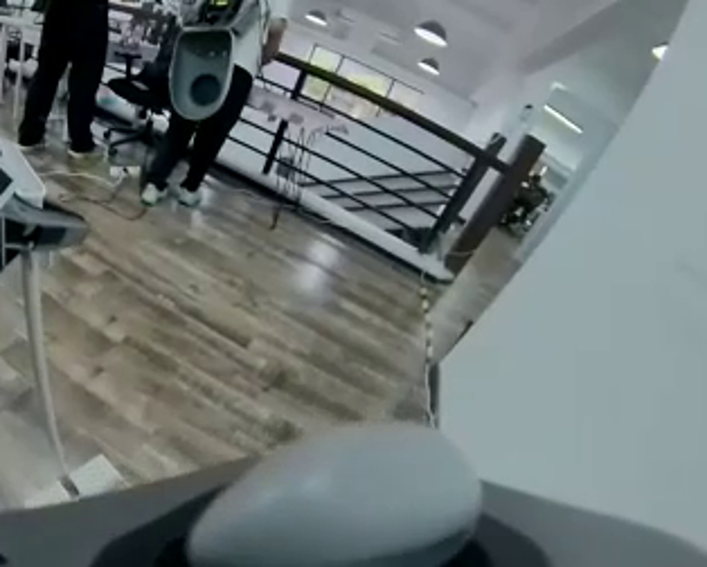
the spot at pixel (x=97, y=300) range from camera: 42.5 inches
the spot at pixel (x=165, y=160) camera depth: 68.0 inches
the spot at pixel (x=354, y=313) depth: 69.9 inches
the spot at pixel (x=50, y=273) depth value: 41.2 inches
